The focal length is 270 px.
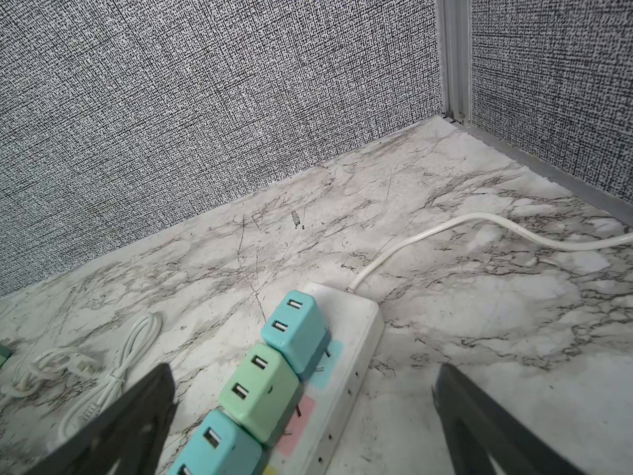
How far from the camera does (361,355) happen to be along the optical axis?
20.6cm

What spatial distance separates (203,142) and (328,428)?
0.517 meters

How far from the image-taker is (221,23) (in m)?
0.422

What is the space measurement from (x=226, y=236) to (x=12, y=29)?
1.490 ft

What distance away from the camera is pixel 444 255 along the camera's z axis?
27.6 centimetres

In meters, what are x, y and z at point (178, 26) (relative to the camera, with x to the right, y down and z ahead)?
(-0.228, -0.323, 0.419)

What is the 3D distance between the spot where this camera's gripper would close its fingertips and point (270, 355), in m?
0.085

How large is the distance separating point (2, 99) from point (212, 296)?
1.730 feet

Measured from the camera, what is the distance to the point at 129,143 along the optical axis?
51.3 centimetres

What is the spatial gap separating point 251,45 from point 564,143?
48.3cm

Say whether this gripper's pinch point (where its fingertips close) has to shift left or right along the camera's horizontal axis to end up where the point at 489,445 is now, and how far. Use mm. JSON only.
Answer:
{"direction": "right", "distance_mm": 48}

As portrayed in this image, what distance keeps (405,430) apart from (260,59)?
0.520 m

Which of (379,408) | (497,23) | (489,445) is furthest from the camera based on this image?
(497,23)

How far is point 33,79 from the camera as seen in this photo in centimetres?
44.0

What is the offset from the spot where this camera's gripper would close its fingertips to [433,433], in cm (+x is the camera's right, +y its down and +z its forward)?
(7.9, 7.1, 8.2)

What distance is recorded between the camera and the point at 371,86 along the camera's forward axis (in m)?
0.503

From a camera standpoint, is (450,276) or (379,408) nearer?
(379,408)

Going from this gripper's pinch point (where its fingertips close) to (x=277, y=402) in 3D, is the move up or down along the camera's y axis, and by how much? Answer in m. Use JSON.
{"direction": "down", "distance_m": 0.050}

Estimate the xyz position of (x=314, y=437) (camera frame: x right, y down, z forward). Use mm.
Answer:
(-2, 120, 174)

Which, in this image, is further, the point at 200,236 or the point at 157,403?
the point at 200,236

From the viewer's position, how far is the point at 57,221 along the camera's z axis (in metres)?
0.580

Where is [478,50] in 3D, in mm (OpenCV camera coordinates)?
(266, -286, 437)

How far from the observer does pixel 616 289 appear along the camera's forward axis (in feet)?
0.661

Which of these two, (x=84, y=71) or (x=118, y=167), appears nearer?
(x=84, y=71)

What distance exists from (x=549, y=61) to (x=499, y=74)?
0.090 meters

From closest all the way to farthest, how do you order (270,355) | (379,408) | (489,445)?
(489,445)
(270,355)
(379,408)

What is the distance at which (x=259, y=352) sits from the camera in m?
0.176
